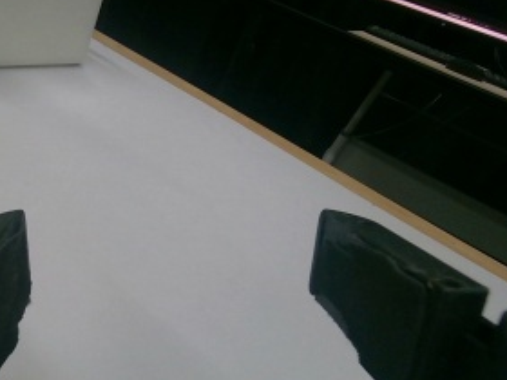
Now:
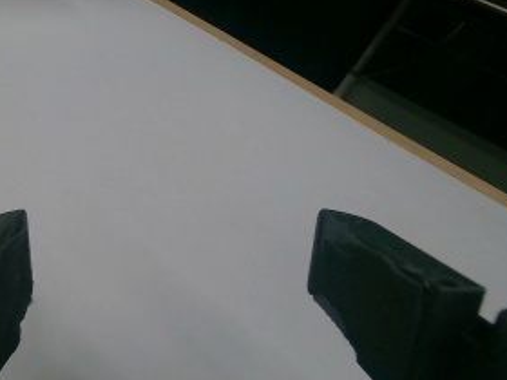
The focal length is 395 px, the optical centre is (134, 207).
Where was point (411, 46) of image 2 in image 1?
[397, 111]
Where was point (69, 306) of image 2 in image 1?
[89, 355]
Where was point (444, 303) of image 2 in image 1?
on the gripper
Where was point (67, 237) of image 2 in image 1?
[86, 293]
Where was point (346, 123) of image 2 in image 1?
[333, 189]
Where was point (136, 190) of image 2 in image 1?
[145, 251]
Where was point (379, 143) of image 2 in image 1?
[364, 208]
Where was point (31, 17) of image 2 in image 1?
[51, 92]
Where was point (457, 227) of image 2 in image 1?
hidden
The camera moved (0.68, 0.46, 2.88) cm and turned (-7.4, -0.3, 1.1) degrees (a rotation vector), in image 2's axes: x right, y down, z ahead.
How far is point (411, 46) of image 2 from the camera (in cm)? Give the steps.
In image 1: (397, 111)
Lens distortion: small
Corrected for the turn = (397, 111) rotated by (7.4, 0.3, -1.1) degrees = (409, 49)
Parallax in y = 49 - 46 = 3 px, too small to triangulate
Depth ≈ 148.3 cm
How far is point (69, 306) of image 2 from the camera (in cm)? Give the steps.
In image 1: (89, 355)
Lens distortion: small
Corrected for the turn = (89, 355) rotated by (7.4, 0.3, -1.1) degrees = (95, 300)
Parallax in x = 95 - 69 = 26 px
Pixels from centre = 95 - 134 = -39 px
Depth = (focal length * move right - pixels from centre * move ahead) / parallax = (395 * 0.68 - (-39) * 2.88) / 26 = (268.6 - (-112.32)) / 26 = 380.92 / 26 = 14.7 cm
